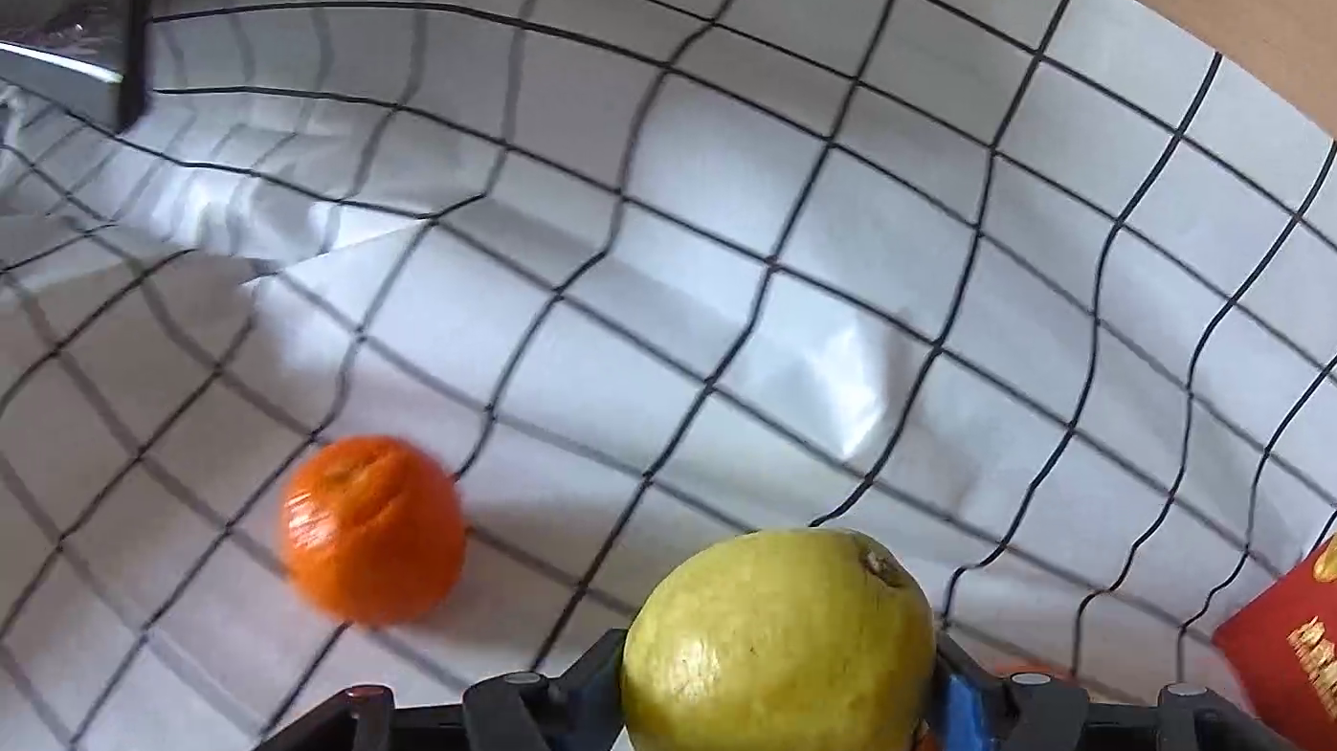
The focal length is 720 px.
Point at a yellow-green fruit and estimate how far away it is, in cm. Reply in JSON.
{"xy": [778, 678], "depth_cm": 10.3}
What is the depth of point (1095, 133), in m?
0.193
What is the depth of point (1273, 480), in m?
0.214
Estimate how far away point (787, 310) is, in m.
0.181
